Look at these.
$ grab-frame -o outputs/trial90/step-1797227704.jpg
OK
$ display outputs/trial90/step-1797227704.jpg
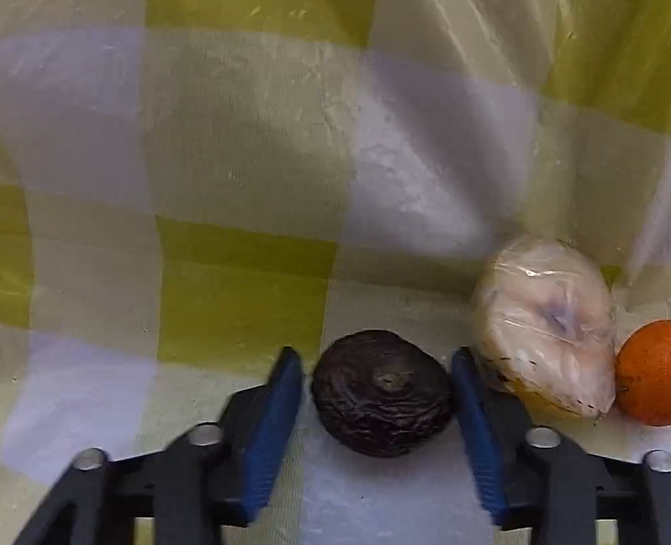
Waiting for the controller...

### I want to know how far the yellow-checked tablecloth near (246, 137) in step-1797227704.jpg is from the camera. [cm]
9.8

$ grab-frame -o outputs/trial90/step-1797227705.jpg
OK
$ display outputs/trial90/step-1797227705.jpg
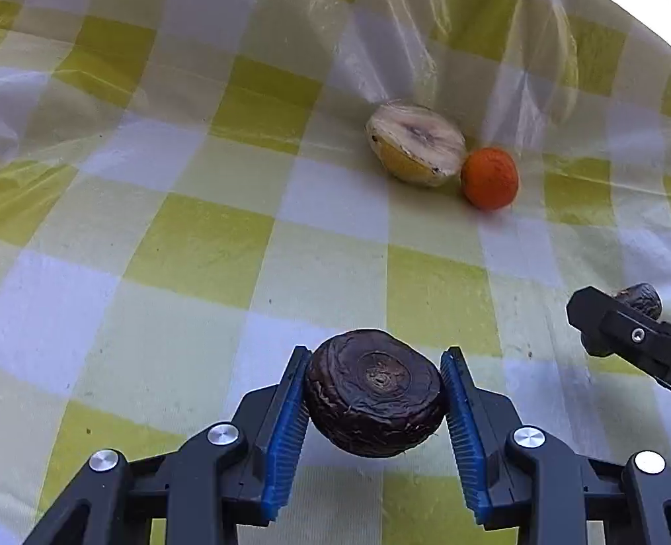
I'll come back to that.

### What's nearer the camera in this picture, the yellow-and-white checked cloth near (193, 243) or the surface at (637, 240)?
yellow-and-white checked cloth near (193, 243)

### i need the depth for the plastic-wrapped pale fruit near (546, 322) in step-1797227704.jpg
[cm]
11.0

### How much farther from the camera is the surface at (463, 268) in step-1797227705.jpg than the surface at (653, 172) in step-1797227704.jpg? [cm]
10.0

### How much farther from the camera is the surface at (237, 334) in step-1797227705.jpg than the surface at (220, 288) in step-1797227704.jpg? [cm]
2.4

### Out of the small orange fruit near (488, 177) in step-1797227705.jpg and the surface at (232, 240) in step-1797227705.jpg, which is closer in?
surface at (232, 240) in step-1797227705.jpg

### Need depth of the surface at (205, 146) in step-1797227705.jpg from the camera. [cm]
22.0

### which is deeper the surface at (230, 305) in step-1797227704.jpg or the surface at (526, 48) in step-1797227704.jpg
surface at (230, 305) in step-1797227704.jpg

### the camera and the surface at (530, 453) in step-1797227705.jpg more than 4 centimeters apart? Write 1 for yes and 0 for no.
1

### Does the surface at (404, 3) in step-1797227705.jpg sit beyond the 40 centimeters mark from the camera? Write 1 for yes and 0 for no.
0

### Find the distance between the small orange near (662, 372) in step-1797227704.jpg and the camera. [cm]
9.6

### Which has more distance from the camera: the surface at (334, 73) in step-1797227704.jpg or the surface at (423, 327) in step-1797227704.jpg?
surface at (423, 327) in step-1797227704.jpg

